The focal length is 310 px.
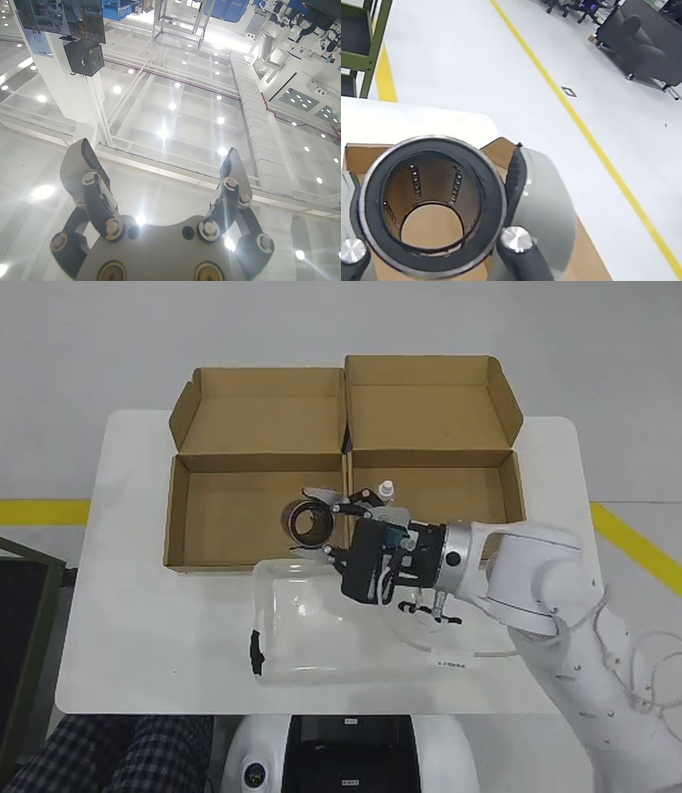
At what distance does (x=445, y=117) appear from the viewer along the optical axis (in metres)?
0.659

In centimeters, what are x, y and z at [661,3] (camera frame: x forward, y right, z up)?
(366.8, 156.2, 144.1)

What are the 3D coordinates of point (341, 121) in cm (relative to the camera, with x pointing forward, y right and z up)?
(51.9, -30.8, 3.7)

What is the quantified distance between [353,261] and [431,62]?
196.5 cm

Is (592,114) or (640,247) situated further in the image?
(592,114)

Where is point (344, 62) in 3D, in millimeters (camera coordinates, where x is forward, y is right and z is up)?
(896, -516, 246)

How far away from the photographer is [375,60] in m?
0.933

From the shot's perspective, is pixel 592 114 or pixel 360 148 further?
pixel 592 114

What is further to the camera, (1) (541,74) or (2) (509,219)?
(1) (541,74)

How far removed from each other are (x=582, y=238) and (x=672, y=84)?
11.087ft

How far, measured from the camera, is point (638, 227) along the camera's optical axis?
1.712m

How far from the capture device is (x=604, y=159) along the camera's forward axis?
203.9 cm

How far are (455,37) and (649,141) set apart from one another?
1648 millimetres

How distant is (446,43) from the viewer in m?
2.168

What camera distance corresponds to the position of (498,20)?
2.922m

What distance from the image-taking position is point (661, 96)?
3423 millimetres

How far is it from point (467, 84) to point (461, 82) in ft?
0.144

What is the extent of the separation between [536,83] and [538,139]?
63.1 cm

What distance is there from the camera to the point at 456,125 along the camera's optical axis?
0.659m

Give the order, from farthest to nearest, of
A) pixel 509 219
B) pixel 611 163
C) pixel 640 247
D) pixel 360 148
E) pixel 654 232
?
pixel 611 163, pixel 654 232, pixel 640 247, pixel 360 148, pixel 509 219

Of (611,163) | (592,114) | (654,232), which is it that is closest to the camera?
(654,232)

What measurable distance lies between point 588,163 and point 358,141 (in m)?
1.581

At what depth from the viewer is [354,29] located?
3.422ft
